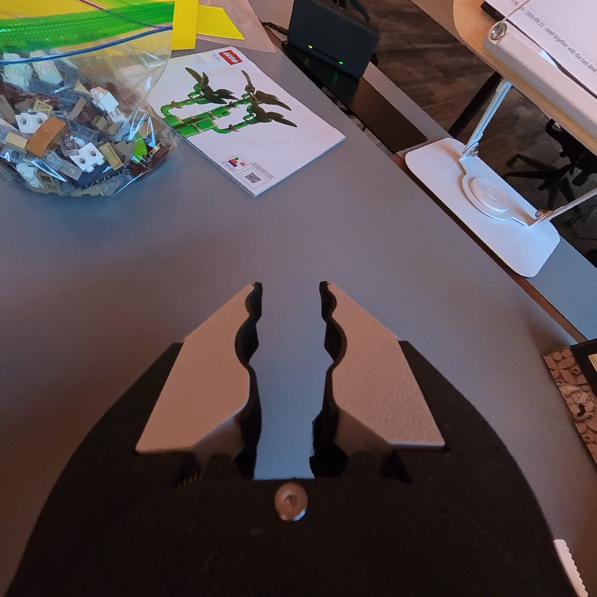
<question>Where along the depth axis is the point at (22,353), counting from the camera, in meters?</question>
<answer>0.154 m</answer>
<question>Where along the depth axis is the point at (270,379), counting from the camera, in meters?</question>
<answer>0.190 m</answer>
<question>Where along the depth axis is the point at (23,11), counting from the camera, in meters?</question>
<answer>0.140 m</answer>
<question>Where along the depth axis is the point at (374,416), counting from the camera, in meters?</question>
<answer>0.069 m</answer>
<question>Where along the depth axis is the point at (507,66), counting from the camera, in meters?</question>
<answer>0.265 m</answer>
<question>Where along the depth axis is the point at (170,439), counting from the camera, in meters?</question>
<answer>0.063 m</answer>
